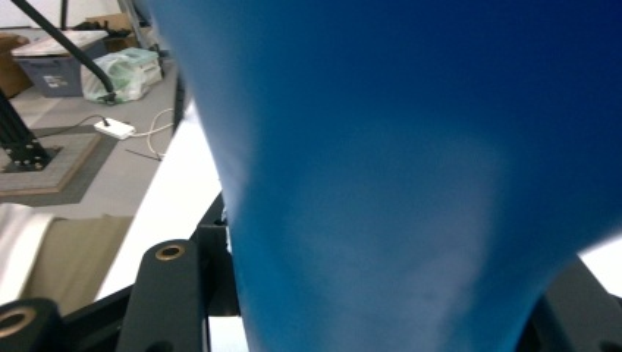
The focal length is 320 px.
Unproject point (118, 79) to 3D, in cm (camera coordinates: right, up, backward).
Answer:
(-118.1, 58.7, -194.6)

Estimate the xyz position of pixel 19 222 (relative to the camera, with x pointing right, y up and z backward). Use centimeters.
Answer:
(-30.2, -4.9, -32.9)

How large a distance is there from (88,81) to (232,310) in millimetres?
2350

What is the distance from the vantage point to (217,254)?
85 millimetres

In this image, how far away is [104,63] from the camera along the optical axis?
1918 millimetres

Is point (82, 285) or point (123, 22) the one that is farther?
point (123, 22)

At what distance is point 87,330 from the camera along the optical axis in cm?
6.5

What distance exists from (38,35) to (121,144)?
4.983 ft

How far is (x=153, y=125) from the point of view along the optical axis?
5.600ft

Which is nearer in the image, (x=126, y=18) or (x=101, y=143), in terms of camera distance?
(x=101, y=143)

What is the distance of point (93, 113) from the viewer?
6.005ft

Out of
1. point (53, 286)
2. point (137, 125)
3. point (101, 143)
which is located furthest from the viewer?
point (137, 125)

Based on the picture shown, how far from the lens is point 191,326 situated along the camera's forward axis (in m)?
0.053

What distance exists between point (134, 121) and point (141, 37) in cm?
106.6

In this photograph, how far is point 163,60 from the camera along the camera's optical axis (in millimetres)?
2241

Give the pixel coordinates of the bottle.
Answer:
(411, 147)

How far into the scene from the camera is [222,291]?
8.6 cm

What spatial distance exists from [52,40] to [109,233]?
8.311 ft
